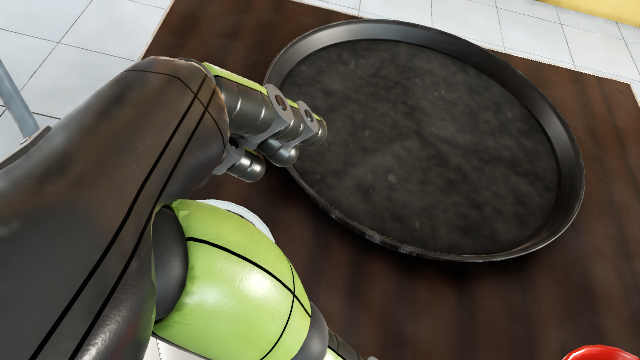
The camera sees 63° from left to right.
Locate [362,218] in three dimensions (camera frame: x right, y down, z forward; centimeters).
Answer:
(3.9, 3.5, 47.2)

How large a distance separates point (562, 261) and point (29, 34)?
1723 mm

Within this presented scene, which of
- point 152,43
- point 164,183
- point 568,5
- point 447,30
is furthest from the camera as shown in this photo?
point 568,5

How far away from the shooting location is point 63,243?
77 millimetres

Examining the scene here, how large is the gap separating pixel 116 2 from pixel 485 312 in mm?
1807

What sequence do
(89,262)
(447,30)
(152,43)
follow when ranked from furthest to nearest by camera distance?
(447,30) → (152,43) → (89,262)

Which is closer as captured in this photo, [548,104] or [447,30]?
[548,104]

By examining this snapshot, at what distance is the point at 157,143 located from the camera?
10.5 centimetres

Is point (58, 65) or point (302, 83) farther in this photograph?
point (58, 65)

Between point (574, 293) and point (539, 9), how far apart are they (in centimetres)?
231.8

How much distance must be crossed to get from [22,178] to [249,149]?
147 millimetres

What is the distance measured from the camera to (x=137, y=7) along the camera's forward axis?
184.9 centimetres

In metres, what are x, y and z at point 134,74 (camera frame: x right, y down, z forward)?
(-0.044, -0.025, 0.123)

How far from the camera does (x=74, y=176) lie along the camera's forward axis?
87 millimetres

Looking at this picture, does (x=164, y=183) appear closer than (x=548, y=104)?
Yes

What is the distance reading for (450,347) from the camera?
0.413 metres

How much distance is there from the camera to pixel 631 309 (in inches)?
18.59

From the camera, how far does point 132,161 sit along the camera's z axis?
0.318ft

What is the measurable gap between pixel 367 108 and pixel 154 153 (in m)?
0.481

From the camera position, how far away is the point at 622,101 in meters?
0.688

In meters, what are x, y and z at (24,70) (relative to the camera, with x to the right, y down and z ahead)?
(-0.881, -0.327, 1.549)

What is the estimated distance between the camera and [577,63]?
2205mm

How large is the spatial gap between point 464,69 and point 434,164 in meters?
0.183
